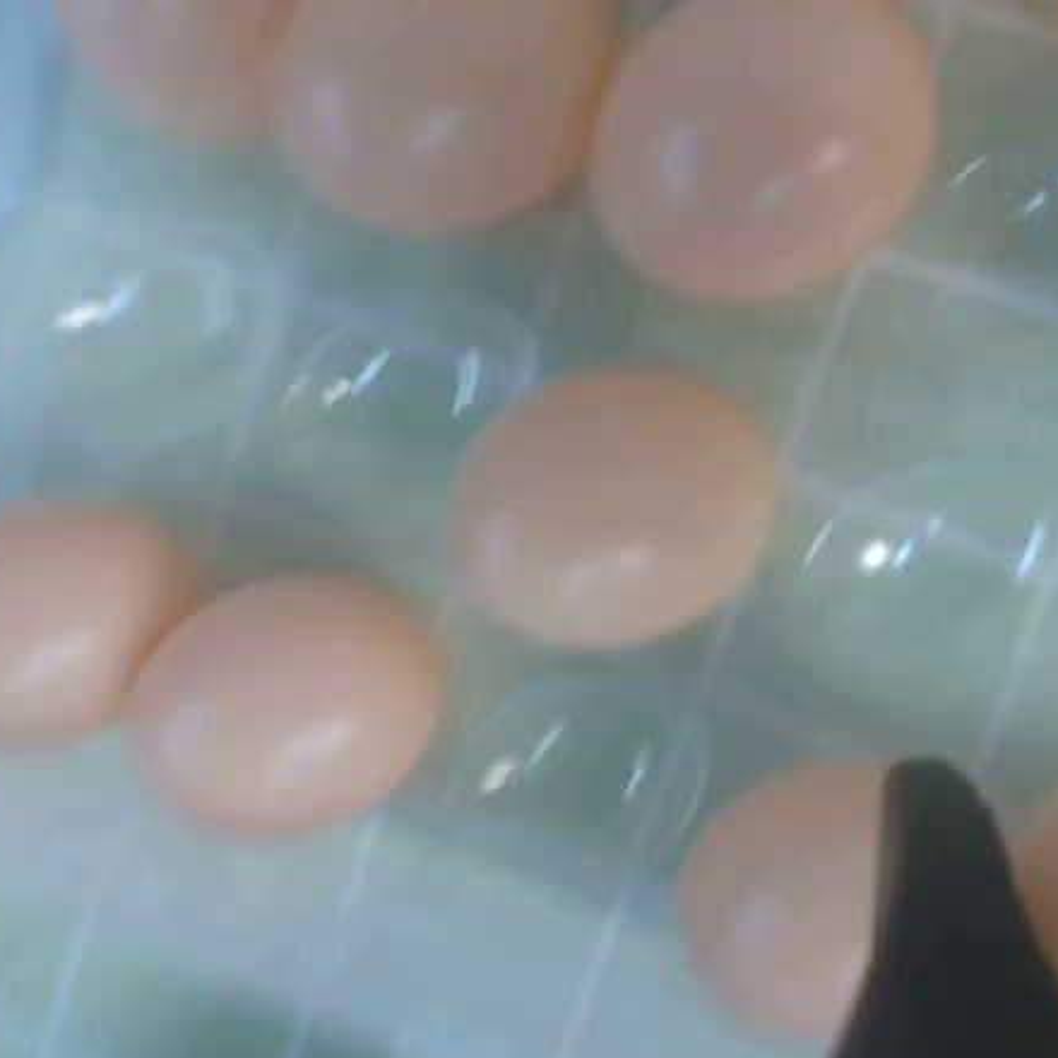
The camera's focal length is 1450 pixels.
Query: Let me know the depth of the egg near column 289, row 708. Give it in mm.
Result: 225 mm or so.
Query: Tell me the width of the egg near column 289, row 708 in the real world. Give it in mm.
Result: About 49 mm, judging by the image.
